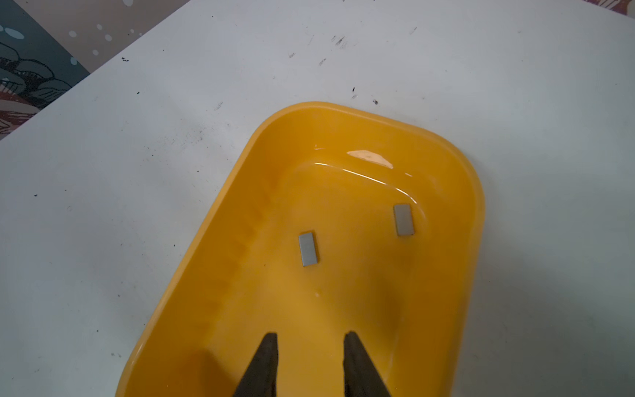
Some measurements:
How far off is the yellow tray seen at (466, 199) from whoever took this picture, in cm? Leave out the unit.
16.7
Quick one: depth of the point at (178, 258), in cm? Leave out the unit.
22.3
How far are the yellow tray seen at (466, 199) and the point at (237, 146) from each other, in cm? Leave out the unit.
21.4
